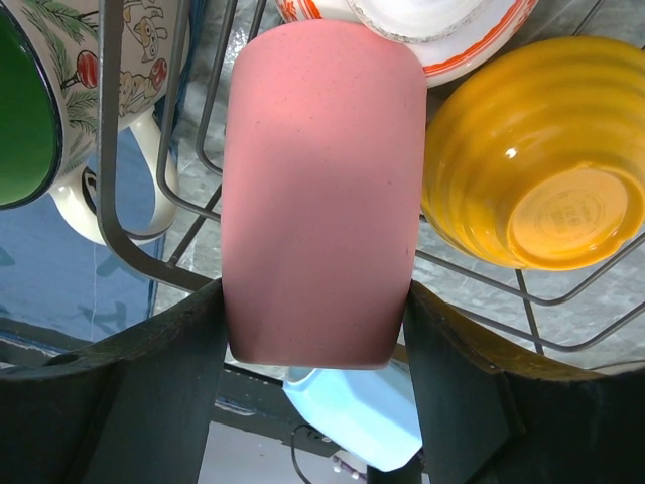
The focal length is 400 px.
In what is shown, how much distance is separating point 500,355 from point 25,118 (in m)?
0.15

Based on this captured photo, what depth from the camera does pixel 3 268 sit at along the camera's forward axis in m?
0.33

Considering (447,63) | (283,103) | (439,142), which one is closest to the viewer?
(283,103)

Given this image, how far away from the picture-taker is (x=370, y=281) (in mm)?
120

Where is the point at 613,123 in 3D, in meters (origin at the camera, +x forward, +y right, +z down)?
(0.154, 0.111, -0.046)

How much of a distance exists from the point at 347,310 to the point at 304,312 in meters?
0.01

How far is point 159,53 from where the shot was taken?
0.563ft

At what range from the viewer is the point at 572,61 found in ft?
0.53

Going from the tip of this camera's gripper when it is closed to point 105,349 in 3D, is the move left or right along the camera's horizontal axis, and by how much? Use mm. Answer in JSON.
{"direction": "left", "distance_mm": 42}

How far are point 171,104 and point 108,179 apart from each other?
0.131 feet

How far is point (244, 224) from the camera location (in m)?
0.12

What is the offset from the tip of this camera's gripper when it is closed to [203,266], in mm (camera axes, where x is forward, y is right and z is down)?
(165, -96, 3)

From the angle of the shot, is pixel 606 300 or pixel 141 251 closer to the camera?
pixel 141 251

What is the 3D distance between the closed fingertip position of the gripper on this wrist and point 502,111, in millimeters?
110

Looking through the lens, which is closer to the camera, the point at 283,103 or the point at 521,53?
the point at 283,103

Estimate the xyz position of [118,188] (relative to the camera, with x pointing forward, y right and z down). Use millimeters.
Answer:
(264, -142, -35)

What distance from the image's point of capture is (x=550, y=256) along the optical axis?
18.4 cm

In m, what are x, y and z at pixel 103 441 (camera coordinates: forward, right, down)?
(0.065, -0.038, 0.033)

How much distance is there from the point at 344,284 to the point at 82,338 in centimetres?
37.2

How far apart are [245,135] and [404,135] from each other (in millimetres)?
49

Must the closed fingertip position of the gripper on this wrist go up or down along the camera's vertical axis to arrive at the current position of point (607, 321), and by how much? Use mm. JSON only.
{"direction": "down", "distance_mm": 46}

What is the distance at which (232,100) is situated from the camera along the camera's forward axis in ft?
0.42

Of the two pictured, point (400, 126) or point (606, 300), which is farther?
point (606, 300)

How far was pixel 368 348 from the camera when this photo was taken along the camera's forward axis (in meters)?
0.12

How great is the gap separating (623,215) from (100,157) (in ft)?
0.67

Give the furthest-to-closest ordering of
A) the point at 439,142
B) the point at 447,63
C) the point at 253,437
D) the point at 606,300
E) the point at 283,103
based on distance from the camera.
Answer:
the point at 253,437, the point at 606,300, the point at 439,142, the point at 447,63, the point at 283,103

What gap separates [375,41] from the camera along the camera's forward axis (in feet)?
0.39
